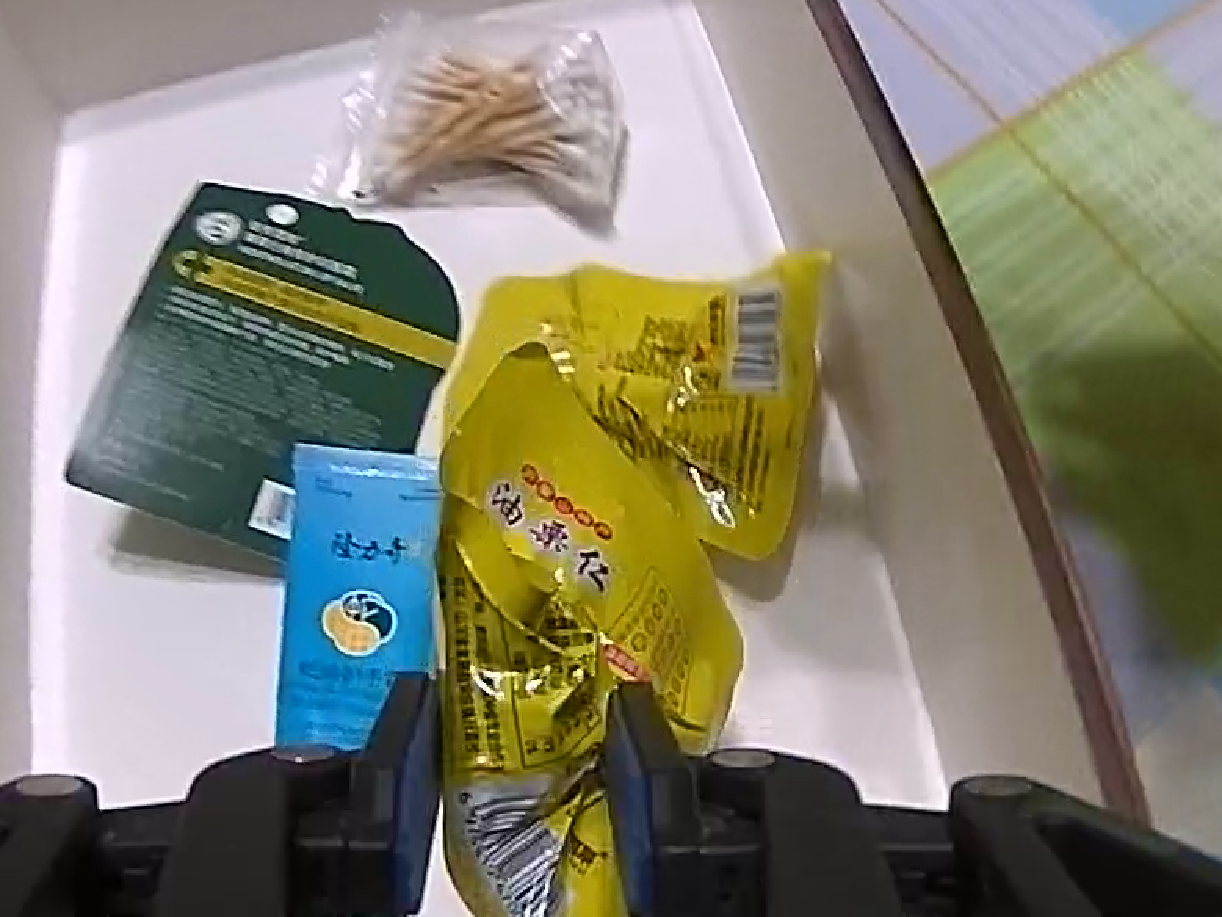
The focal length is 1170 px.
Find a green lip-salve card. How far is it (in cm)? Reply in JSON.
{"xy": [284, 325], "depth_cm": 33.2}
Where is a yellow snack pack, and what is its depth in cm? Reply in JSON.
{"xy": [702, 375], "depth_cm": 30.2}
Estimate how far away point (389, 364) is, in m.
0.337
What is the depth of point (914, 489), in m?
0.253
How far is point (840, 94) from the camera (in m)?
0.244
